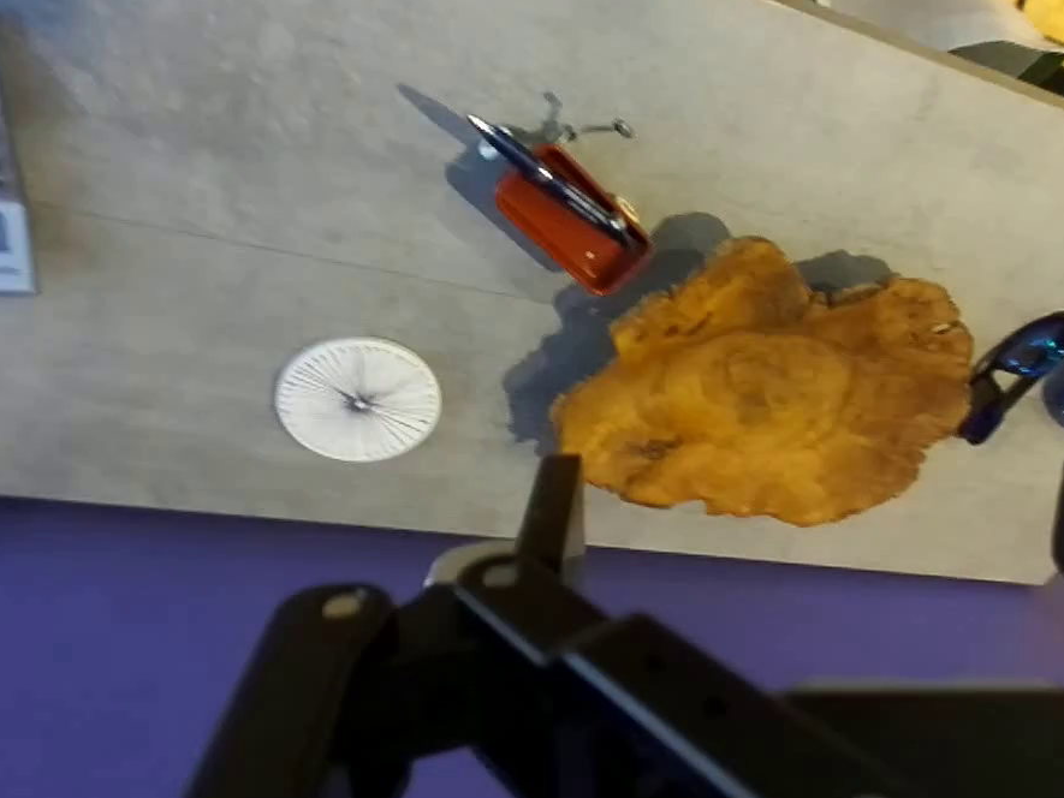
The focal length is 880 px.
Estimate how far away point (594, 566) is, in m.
0.740
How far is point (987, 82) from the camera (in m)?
0.564
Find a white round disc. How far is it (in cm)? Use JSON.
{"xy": [357, 391], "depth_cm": 58.9}
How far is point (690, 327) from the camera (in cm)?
59.0
